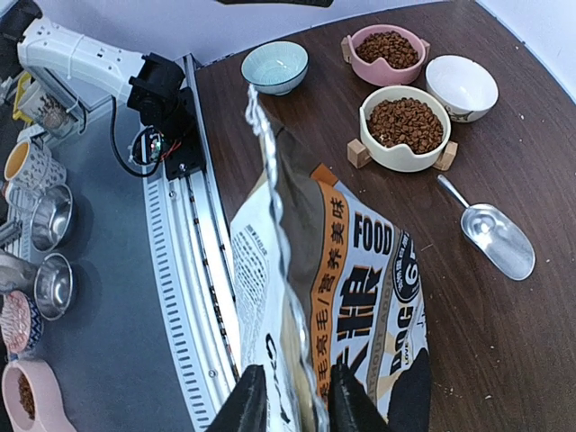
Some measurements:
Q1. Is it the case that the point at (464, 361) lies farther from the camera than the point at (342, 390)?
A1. Yes.

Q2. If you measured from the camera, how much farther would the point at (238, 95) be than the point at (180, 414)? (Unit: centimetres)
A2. 17.7 centimeters.

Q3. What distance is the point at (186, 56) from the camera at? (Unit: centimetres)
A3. 57.6 centimeters.

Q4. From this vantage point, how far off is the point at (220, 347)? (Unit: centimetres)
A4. 36.3 centimeters.

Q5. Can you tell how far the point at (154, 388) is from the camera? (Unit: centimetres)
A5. 35.3 centimeters.

